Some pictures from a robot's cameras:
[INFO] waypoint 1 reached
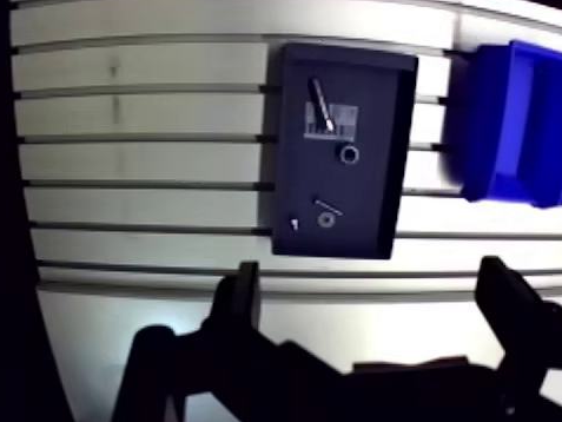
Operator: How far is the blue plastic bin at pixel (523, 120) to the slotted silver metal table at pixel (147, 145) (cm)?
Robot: 40.5
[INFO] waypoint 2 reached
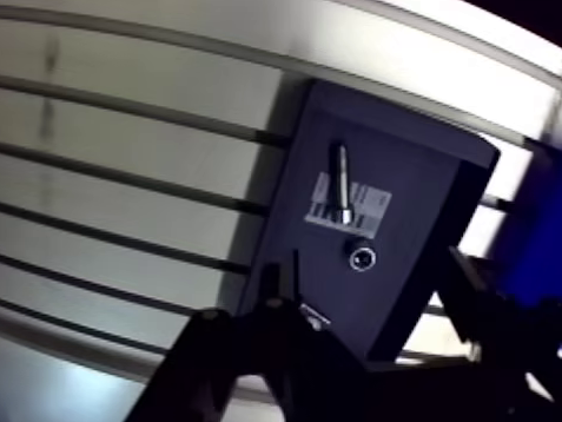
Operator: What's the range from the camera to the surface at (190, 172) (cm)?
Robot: 29.7
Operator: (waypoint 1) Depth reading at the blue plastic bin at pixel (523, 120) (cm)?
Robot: 44.2
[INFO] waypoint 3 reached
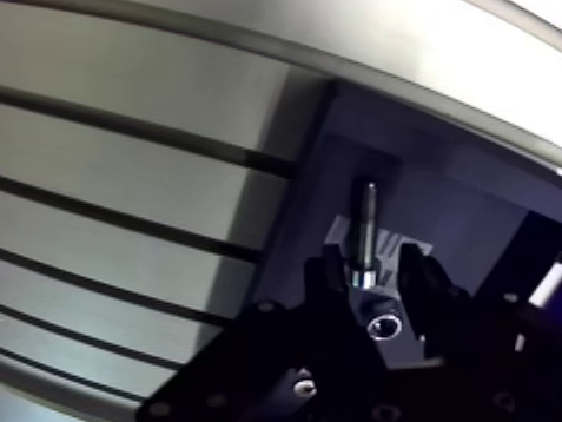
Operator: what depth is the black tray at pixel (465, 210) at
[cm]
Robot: 19.6
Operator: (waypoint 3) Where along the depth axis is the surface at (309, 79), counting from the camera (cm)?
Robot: 17.7
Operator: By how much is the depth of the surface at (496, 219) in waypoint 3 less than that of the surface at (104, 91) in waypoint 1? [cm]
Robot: 23.1
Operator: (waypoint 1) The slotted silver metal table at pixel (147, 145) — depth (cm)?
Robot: 44.4
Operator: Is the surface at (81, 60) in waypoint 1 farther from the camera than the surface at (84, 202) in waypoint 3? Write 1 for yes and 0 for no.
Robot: 1
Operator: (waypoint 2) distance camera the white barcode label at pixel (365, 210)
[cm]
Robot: 30.0
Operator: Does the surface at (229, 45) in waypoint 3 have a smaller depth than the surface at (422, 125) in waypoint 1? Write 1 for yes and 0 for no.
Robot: 1
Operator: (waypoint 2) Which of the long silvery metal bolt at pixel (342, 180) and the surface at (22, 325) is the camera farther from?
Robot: surface at (22, 325)
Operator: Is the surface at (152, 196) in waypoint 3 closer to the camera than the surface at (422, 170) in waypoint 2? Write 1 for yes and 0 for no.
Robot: 1
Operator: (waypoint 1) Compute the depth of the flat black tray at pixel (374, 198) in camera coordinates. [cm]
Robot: 46.4
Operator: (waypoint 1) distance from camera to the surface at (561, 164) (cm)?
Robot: 40.0
